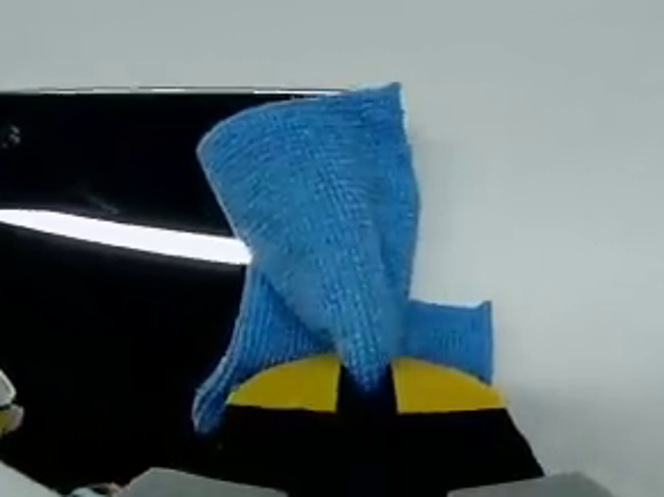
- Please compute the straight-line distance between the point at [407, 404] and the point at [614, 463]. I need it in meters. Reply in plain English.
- The distance from the point at [407, 404] to the point at [614, 463] is 0.092 m.
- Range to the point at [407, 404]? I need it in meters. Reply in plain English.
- The z-distance from the camera to the point at [407, 404] is 0.092 m.
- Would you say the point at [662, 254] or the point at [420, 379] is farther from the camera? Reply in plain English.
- Comparing the point at [420, 379] and the point at [662, 254], the more distant object is the point at [662, 254].
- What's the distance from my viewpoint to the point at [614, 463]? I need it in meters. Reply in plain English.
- The camera depth at the point at [614, 463] is 0.125 m.
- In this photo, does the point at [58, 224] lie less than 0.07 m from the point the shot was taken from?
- No
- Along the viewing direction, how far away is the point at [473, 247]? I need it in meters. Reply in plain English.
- The point at [473, 247] sits 0.143 m from the camera.
